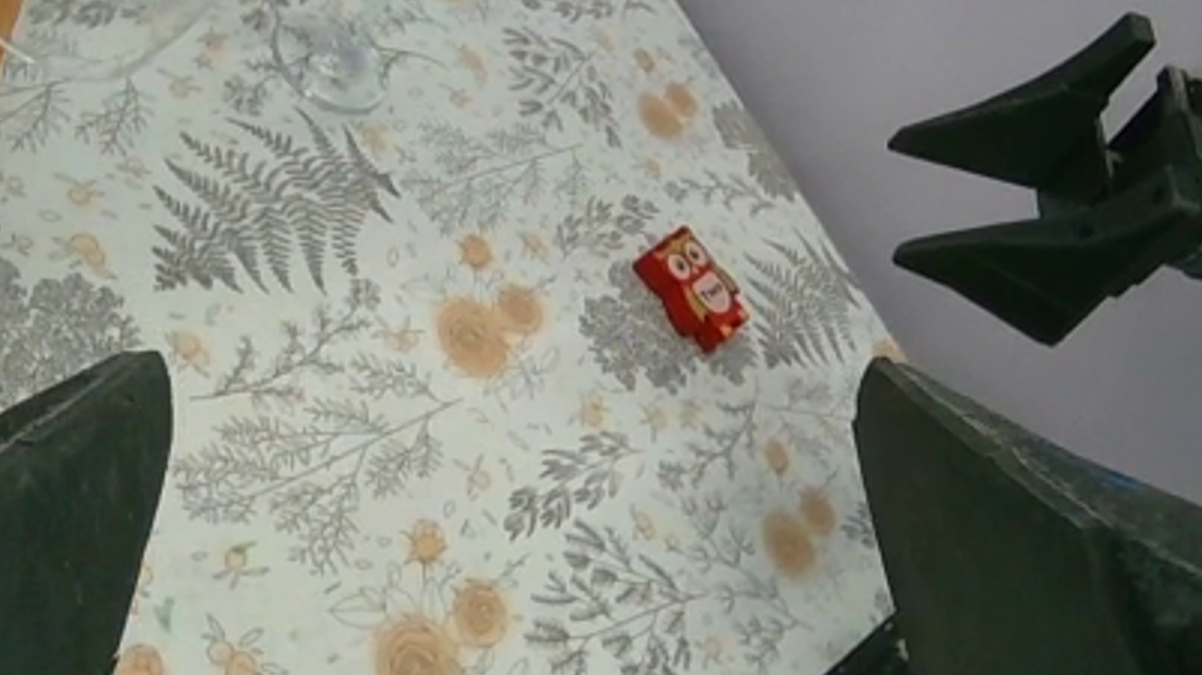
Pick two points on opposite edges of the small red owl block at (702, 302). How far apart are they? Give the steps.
Actual size ≈ 6.8 cm
Opposite edges: (658, 247), (729, 336)
Size in the image = √((729 - 658)² + (336 - 247)²) = 114 px
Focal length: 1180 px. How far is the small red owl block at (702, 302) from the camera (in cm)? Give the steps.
Distance = focal length · actual size / size in the image = 1180 · 6.8 / 114 = 70.4 cm
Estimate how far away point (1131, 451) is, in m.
0.808
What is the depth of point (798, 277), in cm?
81.4
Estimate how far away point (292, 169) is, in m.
0.584
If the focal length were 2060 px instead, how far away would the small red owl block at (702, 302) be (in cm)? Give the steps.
Distance = focal length · actual size / size in the image = 2060 · 6.8 / 114 = 122.9 cm
